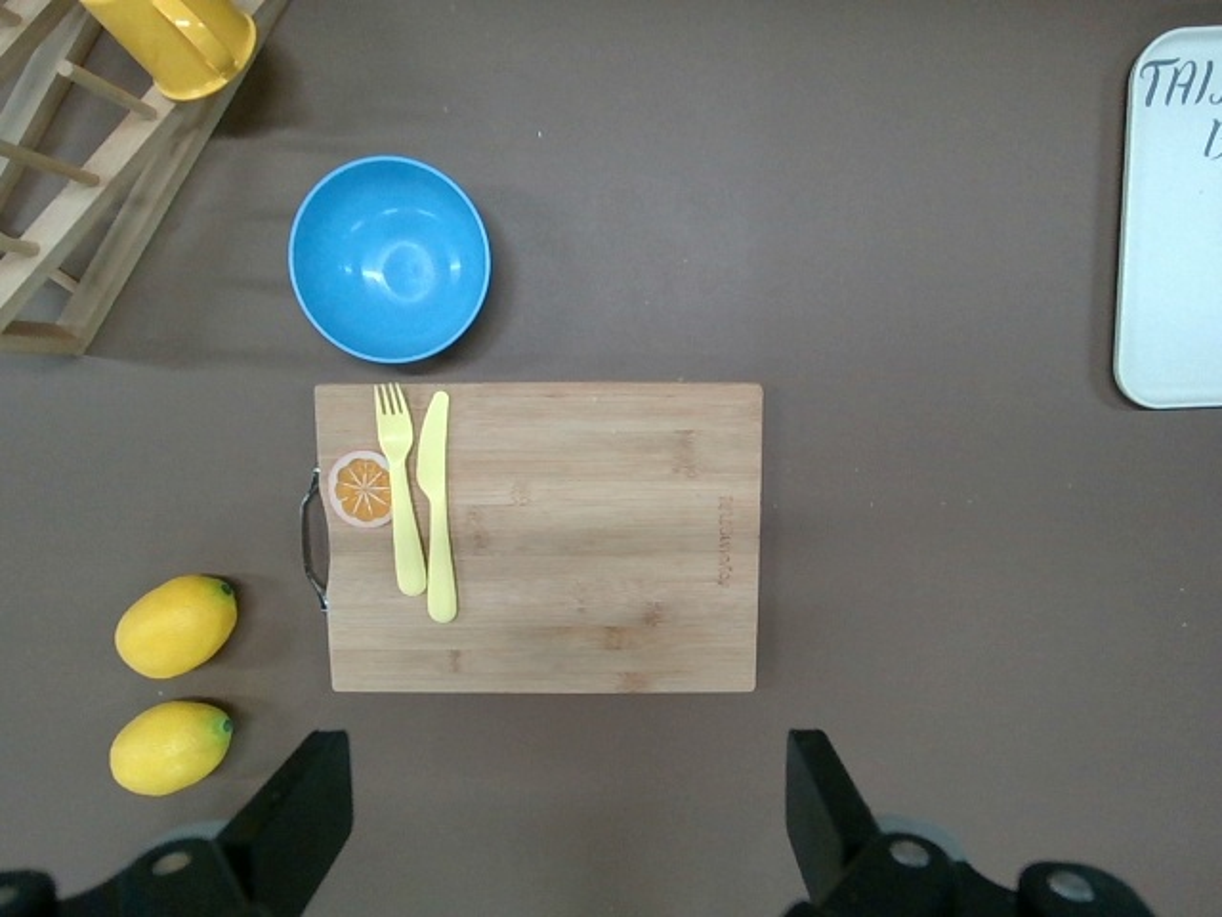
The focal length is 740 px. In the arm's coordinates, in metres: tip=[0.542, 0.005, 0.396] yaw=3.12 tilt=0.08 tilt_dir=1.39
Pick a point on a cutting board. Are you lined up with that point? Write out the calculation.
Cutting board: pixel (604, 501)
Spot straight below the gripper: (609, 465)
Error right in the image ~ -0.004 m
Error up in the image ~ -0.027 m
Image right, in the arm's axes = (cos(yaw), sin(yaw)) = (cos(3.12), sin(3.12)) = (-1.000, 0.022)
Image up, in the arm's axes = (-sin(yaw), cos(yaw)) = (-0.022, -1.000)
Move = error right * image right + error up * image up = -0.004 * (-1.000, 0.022) + (-0.027) * (-0.022, -1.000) = (0.005, 0.027) m
New position = tip + move = (0.542, 0.005) + (0.005, 0.027) = (0.547, 0.032) m
Length of the move = sqrt(0.005**2 + 0.027**2) = 0.027 m
Lined up (within 0.02 m)? 0.027 >= 0.02, so no
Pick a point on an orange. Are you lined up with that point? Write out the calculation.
Orange: pixel (358, 482)
Spot straight below the gripper: (609, 465)
Error right in the image ~ -0.188 m
Error up in the image ~ -0.009 m
Image right, in the arm's axes = (cos(yaw), sin(yaw)) = (cos(3.12), sin(3.12)) = (-1.000, 0.022)
Image up, in the arm's axes = (-sin(yaw), cos(yaw)) = (-0.022, -1.000)
Move = error right * image right + error up * image up = -0.188 * (-1.000, 0.022) + (-0.009) * (-0.022, -1.000) = (0.188, 0.005) m
New position = tip + move = (0.542, 0.005) + (0.188, 0.005) = (0.730, 0.010) m
Length of the move = sqrt(0.188**2 + 0.005**2) = 0.188 m
Lined up (within 0.02 m)? 0.188 >= 0.02, so no
